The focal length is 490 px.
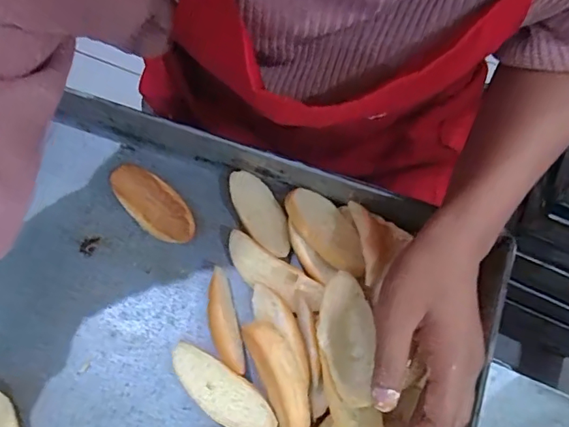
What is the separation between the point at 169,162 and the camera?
46.9cm

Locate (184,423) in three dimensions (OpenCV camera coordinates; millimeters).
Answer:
(-80, 168, 390)

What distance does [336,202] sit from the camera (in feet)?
1.458

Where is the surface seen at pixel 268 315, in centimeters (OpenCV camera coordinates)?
(-1.4, 8.6, 41.5)

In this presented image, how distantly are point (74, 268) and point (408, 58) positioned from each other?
0.328 metres

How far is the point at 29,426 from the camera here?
382 mm

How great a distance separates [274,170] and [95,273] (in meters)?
0.186

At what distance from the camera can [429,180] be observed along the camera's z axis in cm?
52.0

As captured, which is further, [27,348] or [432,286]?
[27,348]

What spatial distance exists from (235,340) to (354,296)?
102 millimetres

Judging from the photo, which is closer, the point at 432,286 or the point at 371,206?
the point at 432,286

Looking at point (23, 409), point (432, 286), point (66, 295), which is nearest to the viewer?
point (432, 286)

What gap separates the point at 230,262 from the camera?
1.460 ft

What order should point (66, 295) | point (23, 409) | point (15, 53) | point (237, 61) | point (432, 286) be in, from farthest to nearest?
point (66, 295), point (23, 409), point (237, 61), point (432, 286), point (15, 53)

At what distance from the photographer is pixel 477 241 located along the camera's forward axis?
0.333 meters

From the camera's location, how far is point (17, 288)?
1.397 feet

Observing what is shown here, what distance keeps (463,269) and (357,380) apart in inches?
4.19

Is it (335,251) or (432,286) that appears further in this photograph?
(335,251)

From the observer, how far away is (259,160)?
1.432ft

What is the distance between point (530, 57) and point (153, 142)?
32.0 centimetres

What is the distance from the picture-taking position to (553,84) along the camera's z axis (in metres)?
0.358

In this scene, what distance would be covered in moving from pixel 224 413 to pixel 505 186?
0.869 ft

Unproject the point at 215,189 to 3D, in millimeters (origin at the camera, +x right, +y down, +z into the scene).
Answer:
(-66, -23, 468)
